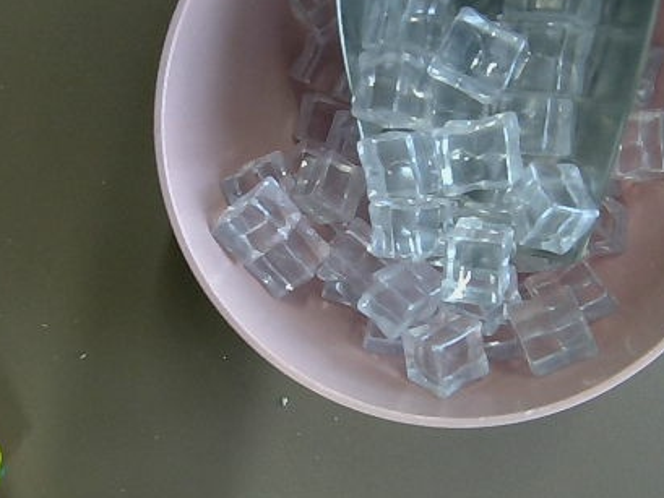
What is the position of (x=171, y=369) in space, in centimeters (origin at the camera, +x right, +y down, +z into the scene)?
(-7.8, 5.8, 35.8)

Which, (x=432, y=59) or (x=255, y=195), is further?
(x=255, y=195)

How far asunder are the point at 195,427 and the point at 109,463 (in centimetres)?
4.7

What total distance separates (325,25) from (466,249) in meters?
0.11

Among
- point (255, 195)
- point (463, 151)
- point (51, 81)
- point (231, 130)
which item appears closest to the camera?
point (463, 151)

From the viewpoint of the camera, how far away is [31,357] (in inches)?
14.16

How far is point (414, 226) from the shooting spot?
266 millimetres

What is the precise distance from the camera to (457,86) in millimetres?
258

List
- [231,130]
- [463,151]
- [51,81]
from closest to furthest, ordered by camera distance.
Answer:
[463,151], [231,130], [51,81]

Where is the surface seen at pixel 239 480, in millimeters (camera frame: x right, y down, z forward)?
(-45, 113, 360)

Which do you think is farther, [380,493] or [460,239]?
[380,493]

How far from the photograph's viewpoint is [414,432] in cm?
35.7

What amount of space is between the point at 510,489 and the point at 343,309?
128mm

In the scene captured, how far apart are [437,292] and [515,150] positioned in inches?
2.23

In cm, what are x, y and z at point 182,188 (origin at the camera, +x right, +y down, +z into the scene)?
(-5.3, -2.1, 26.4)

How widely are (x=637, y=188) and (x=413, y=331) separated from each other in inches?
4.29

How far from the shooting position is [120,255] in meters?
0.36

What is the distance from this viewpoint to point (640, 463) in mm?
354

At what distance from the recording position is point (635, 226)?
0.30 m

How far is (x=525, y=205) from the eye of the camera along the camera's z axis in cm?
25.7

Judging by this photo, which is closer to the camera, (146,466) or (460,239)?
(460,239)

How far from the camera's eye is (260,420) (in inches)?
14.10

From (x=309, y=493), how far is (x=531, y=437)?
10.9 cm
